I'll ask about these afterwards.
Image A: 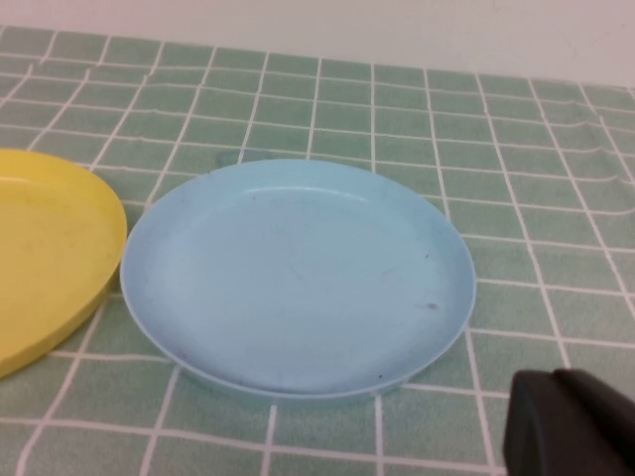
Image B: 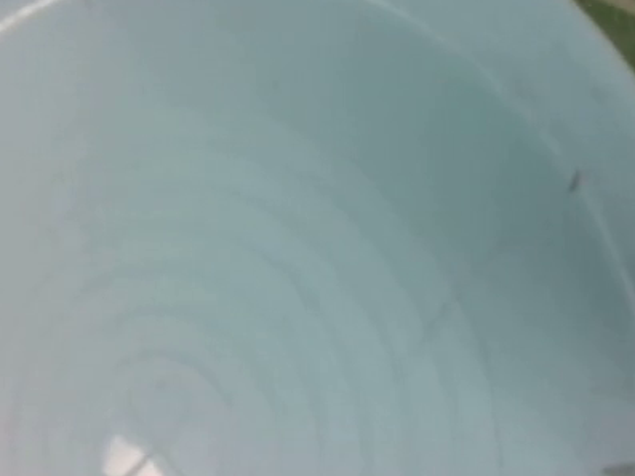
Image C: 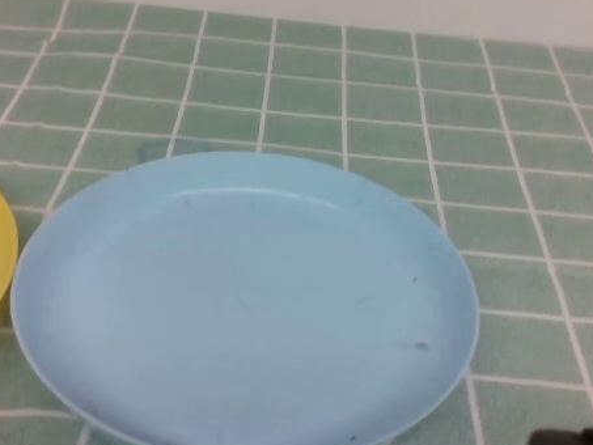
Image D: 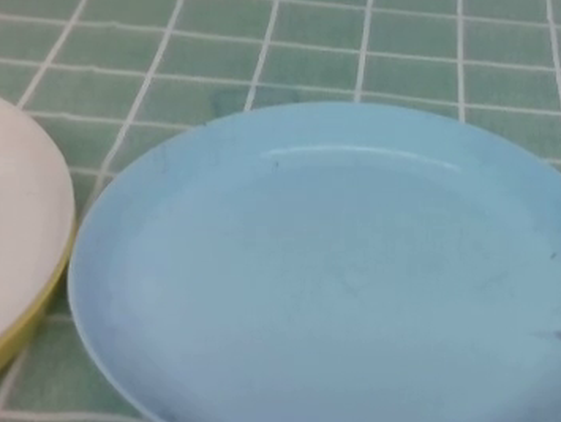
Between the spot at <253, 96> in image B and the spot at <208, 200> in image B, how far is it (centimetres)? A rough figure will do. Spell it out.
Two centimetres
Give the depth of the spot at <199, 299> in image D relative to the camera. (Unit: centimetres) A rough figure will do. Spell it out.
Thirty-three centimetres
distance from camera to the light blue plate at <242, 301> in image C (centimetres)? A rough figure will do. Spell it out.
Thirty-four centimetres
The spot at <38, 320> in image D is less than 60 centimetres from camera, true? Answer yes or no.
Yes
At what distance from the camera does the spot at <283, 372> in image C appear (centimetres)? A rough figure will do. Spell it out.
Thirty-one centimetres
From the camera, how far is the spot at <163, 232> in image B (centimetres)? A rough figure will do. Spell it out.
Sixteen centimetres
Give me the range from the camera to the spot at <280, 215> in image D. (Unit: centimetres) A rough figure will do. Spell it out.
Thirty-seven centimetres
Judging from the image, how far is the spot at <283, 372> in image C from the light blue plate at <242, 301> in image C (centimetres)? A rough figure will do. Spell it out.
Four centimetres
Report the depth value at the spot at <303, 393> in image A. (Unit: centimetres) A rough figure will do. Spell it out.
Twenty-eight centimetres
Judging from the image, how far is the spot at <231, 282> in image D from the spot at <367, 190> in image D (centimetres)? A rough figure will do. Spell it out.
Eight centimetres
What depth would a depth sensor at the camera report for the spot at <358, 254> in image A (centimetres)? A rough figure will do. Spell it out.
Thirty-six centimetres
